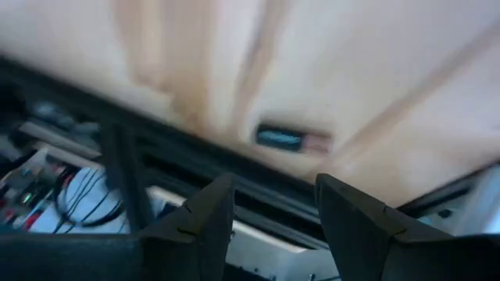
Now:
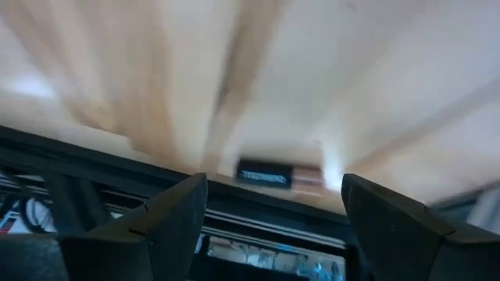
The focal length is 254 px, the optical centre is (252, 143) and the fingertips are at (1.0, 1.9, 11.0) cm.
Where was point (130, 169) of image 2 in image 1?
[167, 131]
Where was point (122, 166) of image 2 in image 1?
[161, 128]
